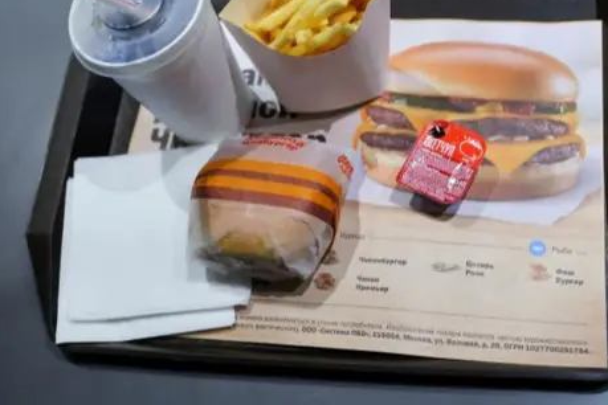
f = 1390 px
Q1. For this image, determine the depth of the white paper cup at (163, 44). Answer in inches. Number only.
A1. 31.6

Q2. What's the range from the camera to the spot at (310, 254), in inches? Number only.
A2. 33.0

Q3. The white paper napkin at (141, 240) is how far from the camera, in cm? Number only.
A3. 88.4

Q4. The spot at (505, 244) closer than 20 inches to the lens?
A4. no

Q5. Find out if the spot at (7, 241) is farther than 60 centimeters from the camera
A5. yes

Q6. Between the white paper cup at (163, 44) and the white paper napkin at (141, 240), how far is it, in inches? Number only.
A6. 5.7

